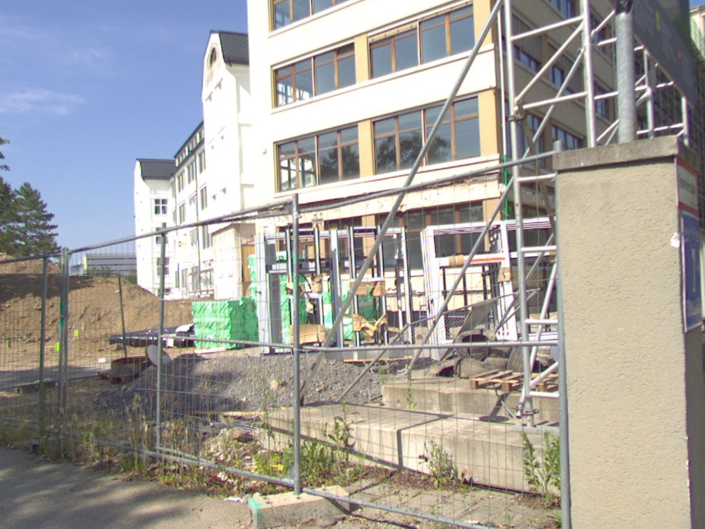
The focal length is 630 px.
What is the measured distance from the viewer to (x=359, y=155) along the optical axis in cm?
3448

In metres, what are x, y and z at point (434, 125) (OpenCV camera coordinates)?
(0.62, -1.03, 4.85)

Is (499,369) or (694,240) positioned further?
(499,369)

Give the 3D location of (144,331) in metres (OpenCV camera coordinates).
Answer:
(-6.91, 2.17, 20.36)

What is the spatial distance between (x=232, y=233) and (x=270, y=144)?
527 inches

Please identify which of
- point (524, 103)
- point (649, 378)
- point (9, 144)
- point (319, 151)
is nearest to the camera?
point (524, 103)

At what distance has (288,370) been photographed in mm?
8568

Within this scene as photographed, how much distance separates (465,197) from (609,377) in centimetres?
1902

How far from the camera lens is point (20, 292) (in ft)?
76.5

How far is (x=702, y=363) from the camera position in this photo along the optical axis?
965cm

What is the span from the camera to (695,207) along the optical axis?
255cm

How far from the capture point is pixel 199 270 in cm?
6849

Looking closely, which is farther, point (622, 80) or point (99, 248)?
point (99, 248)

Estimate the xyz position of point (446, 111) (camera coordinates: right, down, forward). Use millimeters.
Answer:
(702, -1126, 4800)

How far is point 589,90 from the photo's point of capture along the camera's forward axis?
4.30m

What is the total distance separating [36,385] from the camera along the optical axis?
11.8 meters

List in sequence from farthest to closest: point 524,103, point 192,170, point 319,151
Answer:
1. point 192,170
2. point 319,151
3. point 524,103

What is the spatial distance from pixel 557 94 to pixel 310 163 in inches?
1270

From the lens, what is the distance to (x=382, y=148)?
3486cm

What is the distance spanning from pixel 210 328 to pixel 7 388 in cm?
633

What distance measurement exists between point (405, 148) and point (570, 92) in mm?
30150

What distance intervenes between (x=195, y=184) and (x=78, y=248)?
6514cm
